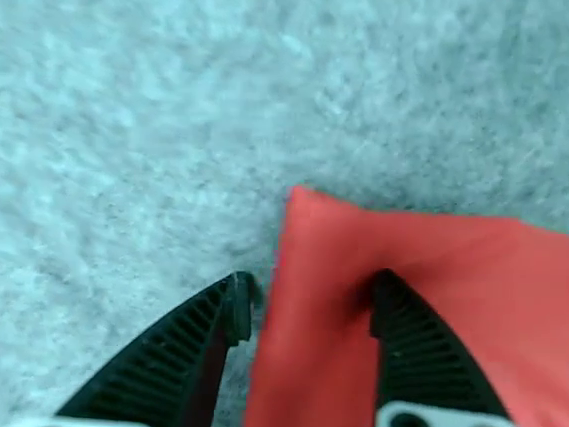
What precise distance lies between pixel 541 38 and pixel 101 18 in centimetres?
10.3

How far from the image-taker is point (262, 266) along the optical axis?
126 millimetres

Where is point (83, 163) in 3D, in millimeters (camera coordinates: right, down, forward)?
(-50, -12, 111)

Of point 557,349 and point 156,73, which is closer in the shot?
point 156,73

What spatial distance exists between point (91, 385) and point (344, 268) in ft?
0.215

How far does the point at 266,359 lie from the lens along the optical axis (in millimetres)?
127

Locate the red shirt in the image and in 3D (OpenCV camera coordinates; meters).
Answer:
(417, 277), at (0.037, 0.018, 0.128)

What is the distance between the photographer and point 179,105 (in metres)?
0.108

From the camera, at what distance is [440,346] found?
9.8 centimetres

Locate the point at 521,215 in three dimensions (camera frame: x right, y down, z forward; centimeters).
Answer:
(6.5, 0.1, 12.8)

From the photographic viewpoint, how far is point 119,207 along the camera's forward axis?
11.6 cm

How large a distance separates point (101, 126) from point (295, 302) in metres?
0.066

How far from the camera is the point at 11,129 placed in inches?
4.18

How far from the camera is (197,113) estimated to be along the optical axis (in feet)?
0.359

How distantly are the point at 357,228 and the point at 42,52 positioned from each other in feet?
0.278

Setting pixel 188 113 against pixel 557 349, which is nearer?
pixel 188 113

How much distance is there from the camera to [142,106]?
0.108 metres
